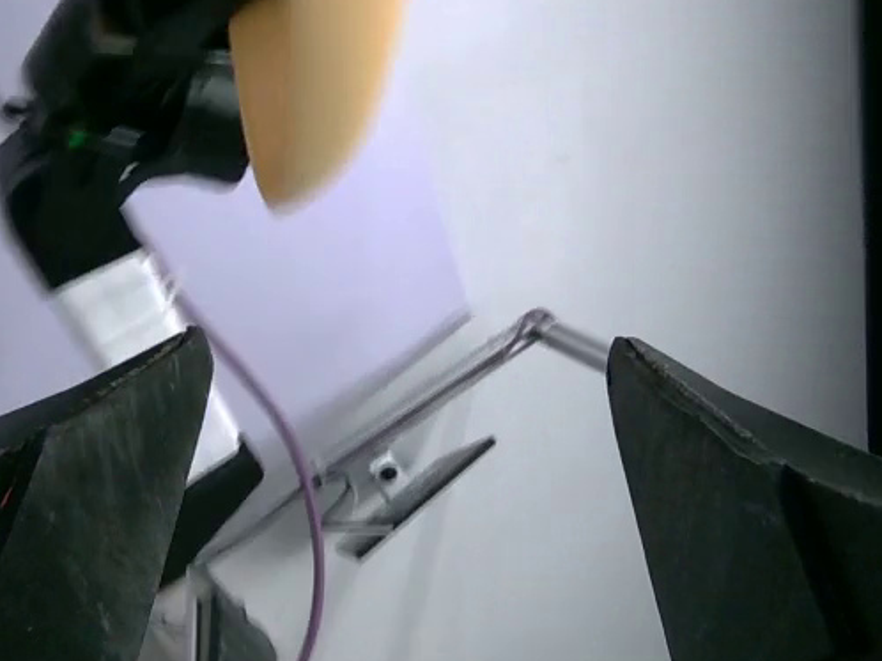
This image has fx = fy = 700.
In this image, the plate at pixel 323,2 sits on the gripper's left.
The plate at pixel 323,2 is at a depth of 23.1 cm.
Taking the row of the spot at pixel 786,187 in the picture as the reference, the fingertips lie below it.
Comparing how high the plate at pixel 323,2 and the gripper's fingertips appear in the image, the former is higher.
